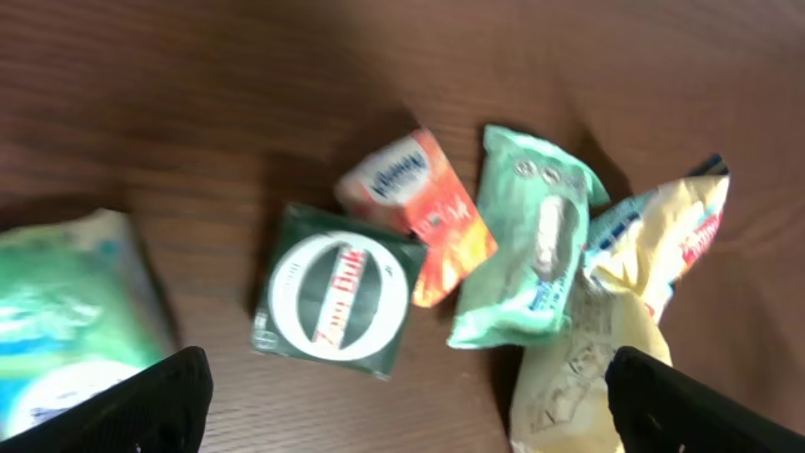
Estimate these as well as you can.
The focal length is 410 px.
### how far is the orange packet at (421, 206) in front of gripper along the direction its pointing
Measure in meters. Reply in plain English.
The remaining forward travel before the fingers are even with the orange packet at (421, 206) is 0.106 m.

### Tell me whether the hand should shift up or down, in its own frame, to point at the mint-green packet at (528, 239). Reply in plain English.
In the gripper's frame, the vertical direction toward the mint-green packet at (528, 239) is down.

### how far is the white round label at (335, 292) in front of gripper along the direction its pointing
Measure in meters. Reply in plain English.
The remaining forward travel before the fingers are even with the white round label at (335, 292) is 0.066 m.

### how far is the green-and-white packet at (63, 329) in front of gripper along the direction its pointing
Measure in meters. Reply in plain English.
The remaining forward travel before the fingers are even with the green-and-white packet at (63, 329) is 0.030 m.

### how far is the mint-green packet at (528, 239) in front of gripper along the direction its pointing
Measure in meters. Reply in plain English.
The remaining forward travel before the fingers are even with the mint-green packet at (528, 239) is 0.114 m.

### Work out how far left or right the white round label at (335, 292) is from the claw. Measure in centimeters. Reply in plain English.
In the left-right direction, the white round label at (335, 292) is displaced from the claw by 2.8 cm left.

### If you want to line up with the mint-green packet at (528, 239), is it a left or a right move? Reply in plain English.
To line up with the mint-green packet at (528, 239), the gripper must shift right.

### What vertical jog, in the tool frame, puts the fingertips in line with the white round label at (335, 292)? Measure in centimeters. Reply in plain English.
In the gripper's own frame, the vertical correction needed to align with the white round label at (335, 292) is 2.4 cm down.

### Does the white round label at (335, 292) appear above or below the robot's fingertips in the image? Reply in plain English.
In the image, the white round label at (335, 292) is above the robot's fingertips.

